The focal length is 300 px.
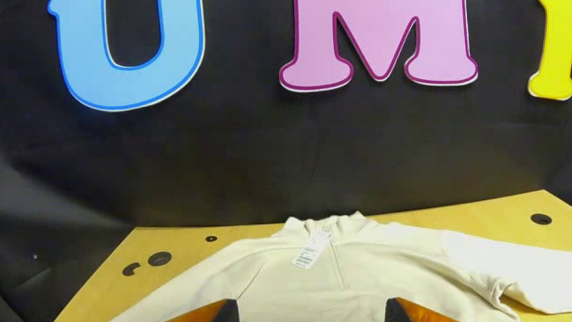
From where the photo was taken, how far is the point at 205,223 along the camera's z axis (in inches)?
26.29

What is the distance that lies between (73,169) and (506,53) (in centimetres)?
95.6

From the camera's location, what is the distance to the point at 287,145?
0.541 metres

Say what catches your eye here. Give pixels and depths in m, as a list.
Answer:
- garment (315, 315): 0.367 m

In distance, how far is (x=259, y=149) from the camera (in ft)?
1.793

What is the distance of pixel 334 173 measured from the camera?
572mm

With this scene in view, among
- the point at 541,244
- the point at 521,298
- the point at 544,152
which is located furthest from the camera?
the point at 544,152

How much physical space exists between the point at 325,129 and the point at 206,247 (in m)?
0.375

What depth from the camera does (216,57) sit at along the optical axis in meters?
0.454

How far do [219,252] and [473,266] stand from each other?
47.2 centimetres

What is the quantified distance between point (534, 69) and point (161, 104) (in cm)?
73.3

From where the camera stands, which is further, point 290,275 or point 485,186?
point 485,186

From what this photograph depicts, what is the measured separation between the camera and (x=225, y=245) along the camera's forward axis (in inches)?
23.82

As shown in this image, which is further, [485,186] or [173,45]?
[485,186]

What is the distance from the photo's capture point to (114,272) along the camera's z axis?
1.716 feet

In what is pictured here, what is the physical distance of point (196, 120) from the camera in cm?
51.3

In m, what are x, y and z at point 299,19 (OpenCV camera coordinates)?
(0.016, -0.252, 0.418)

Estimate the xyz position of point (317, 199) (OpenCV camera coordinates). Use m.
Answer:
(0.065, 0.091, 0.610)
